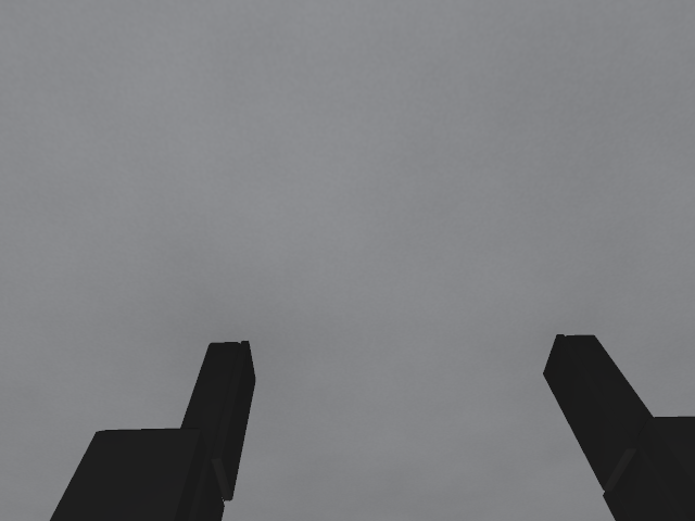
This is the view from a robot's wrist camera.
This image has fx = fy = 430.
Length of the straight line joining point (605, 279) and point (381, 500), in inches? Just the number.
4.1
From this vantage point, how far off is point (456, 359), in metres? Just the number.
0.111
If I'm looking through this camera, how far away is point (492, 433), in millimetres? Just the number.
129
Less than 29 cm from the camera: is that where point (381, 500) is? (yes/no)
yes
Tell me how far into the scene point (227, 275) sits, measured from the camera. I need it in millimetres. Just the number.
94
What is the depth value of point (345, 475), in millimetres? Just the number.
138
